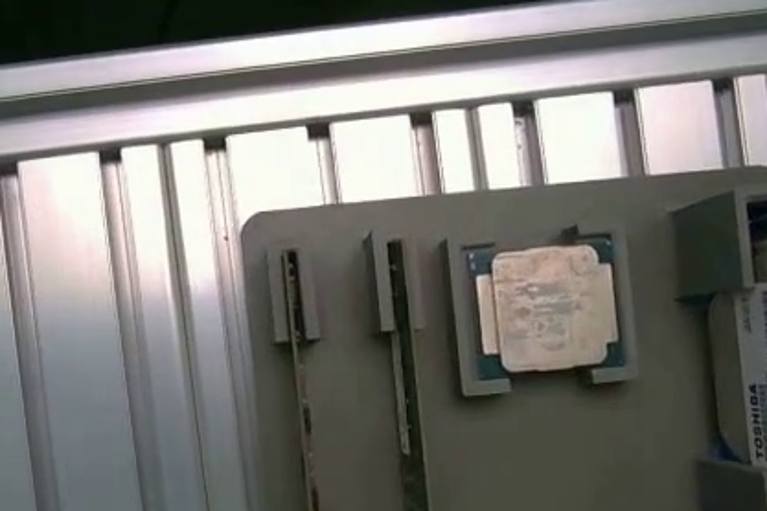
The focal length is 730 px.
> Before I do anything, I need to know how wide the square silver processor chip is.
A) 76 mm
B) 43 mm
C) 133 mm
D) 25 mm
B) 43 mm
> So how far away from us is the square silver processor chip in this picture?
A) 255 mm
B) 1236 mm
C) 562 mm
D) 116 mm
A) 255 mm
